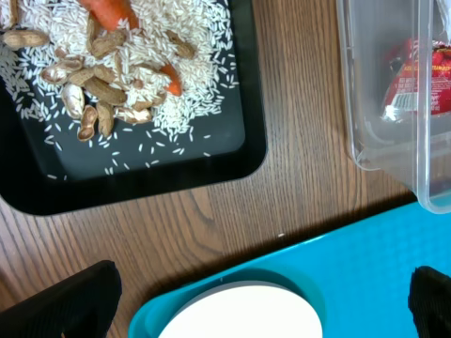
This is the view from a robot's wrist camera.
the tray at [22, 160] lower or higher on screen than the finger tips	higher
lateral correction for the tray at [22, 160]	left
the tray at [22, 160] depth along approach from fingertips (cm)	13.4
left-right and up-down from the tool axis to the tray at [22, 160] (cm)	18.2 left / 2.0 down
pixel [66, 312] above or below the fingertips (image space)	below
